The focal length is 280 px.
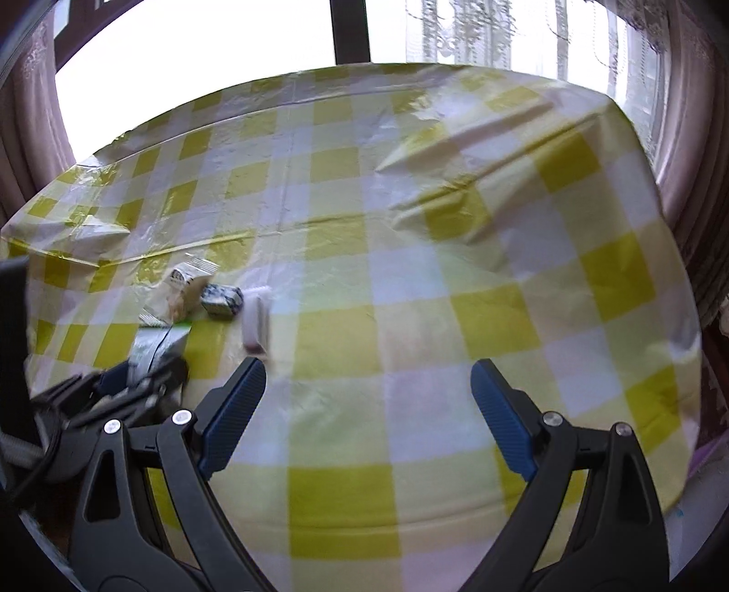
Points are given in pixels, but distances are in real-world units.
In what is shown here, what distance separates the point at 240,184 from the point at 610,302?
399 millimetres

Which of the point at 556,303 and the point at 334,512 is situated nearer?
the point at 334,512

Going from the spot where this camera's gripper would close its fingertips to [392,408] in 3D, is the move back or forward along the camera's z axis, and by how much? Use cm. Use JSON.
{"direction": "forward", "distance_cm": 1.9}

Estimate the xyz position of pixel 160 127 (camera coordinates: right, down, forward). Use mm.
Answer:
(-387, -288, 349)

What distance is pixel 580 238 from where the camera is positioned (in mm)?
172

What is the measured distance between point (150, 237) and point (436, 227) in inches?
13.84

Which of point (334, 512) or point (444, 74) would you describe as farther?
point (444, 74)

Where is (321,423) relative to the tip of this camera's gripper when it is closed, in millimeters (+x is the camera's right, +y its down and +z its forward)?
(-28, 43, 15)

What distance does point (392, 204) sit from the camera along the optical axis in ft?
0.88

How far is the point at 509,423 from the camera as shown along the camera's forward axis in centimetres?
7.3

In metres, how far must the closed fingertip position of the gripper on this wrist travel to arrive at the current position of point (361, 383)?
0.04

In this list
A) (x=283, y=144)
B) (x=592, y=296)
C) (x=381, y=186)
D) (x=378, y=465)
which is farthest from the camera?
(x=283, y=144)

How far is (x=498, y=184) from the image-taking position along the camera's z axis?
213 millimetres

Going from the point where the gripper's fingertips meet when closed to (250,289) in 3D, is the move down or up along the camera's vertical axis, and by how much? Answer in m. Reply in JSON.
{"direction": "up", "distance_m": 0.031}

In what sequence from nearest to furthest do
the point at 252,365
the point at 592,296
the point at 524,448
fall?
1. the point at 524,448
2. the point at 252,365
3. the point at 592,296

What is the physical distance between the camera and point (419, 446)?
131mm

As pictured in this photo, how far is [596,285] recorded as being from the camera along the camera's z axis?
0.16m

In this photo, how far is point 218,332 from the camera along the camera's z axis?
193 mm

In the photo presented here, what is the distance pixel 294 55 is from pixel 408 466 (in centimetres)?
72.6

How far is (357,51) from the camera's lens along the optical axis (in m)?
0.45

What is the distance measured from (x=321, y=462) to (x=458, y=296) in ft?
0.48

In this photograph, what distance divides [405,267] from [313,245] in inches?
3.43

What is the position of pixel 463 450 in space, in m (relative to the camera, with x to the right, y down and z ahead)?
(0.051, 0.090, 0.126)

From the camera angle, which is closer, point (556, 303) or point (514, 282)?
point (556, 303)

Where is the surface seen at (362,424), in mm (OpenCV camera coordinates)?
(-4, 79, 143)

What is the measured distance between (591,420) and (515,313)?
9.7 centimetres

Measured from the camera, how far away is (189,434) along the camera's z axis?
0.06 metres
